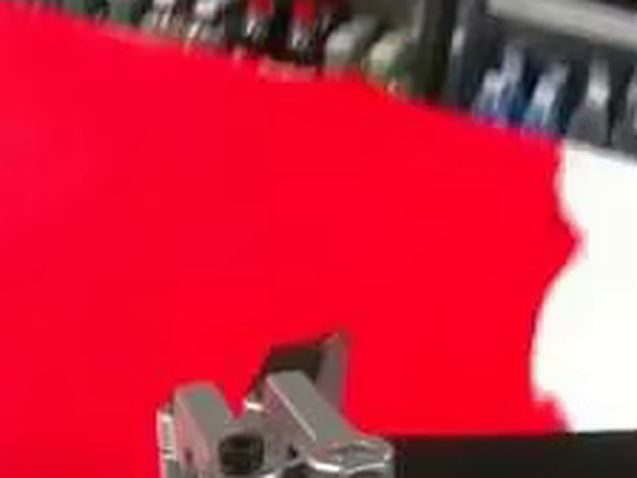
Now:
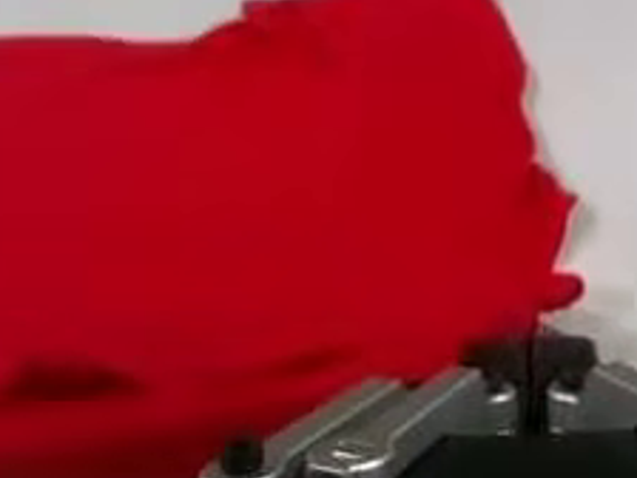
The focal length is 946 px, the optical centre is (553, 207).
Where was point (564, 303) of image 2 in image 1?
hidden
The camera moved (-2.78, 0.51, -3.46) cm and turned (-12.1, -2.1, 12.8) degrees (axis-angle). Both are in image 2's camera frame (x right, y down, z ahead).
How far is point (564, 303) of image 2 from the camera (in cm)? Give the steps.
Same point in image 1: hidden, so can't triangulate
Estimated depth: about 36.3 cm
